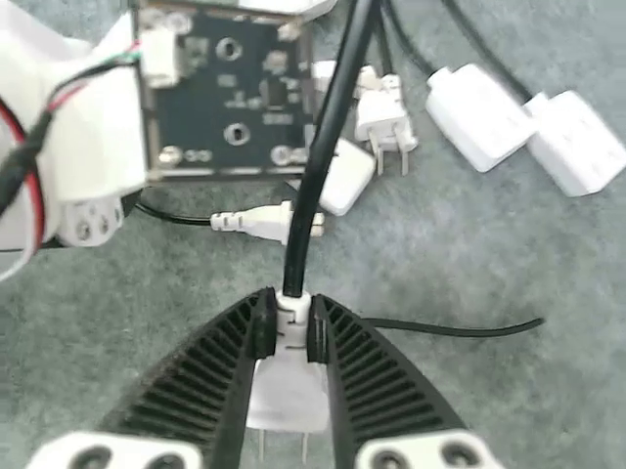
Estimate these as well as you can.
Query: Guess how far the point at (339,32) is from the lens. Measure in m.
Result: 0.237 meters
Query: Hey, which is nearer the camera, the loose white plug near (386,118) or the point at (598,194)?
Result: the loose white plug near (386,118)
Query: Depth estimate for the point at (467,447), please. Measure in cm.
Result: 7.5 centimeters
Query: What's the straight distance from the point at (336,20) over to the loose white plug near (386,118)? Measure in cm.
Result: 7.2 centimeters
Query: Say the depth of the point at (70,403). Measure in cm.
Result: 20.7 centimeters
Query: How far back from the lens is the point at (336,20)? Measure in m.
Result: 0.238 meters
